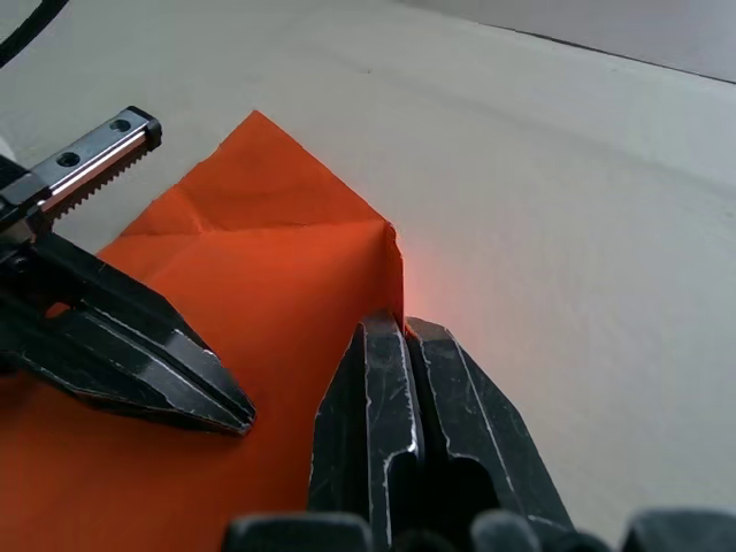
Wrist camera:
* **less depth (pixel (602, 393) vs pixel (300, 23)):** pixel (602, 393)
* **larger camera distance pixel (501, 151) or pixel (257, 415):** pixel (501, 151)
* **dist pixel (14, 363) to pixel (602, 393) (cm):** 15.4
